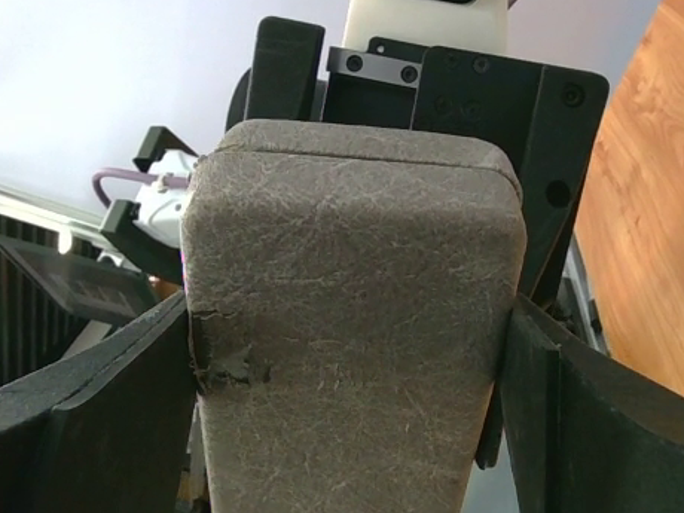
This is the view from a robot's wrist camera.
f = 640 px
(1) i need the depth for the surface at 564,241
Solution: 20.2 cm
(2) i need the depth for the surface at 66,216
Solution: 98.5 cm
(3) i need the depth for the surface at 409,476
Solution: 15.3 cm
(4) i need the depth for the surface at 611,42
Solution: 71.3 cm
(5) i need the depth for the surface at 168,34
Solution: 81.6 cm
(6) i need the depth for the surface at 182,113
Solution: 87.3 cm
